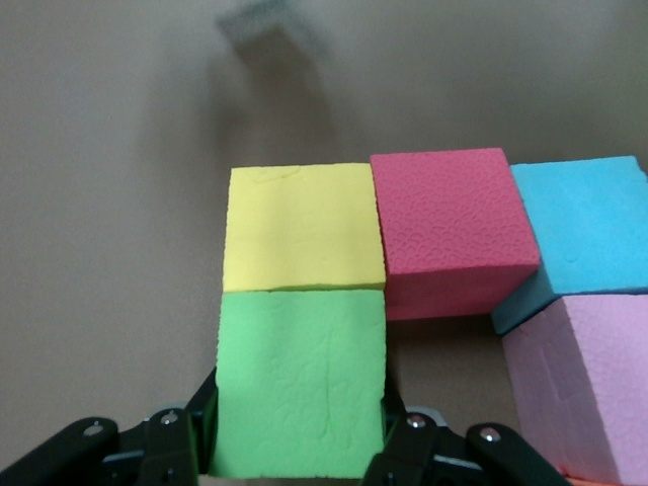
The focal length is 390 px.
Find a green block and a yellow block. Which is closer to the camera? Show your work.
Green block: at (300, 367), depth ≈ 13.5 cm
Yellow block: at (302, 222), depth ≈ 15.8 cm
Depths: 13.5 < 15.8
Closer: green block
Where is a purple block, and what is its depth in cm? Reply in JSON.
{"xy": [577, 358], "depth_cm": 13.7}
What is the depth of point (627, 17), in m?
0.309
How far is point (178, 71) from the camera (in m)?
0.290
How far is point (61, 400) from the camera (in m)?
0.186
